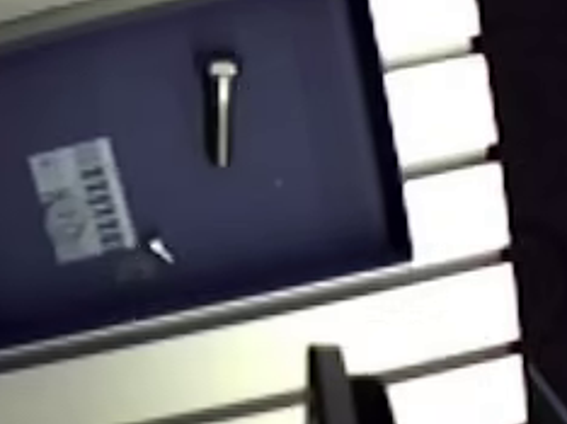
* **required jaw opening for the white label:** 1.4 inches
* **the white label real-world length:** 2.0 inches
